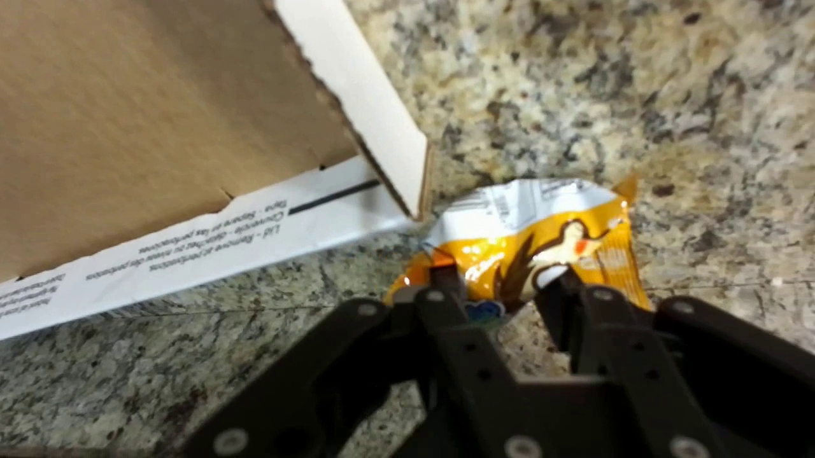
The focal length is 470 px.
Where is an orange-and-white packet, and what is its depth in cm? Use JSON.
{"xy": [519, 245], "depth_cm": 14.5}
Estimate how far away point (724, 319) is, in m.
0.115
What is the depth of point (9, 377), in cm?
25.4
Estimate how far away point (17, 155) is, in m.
0.177
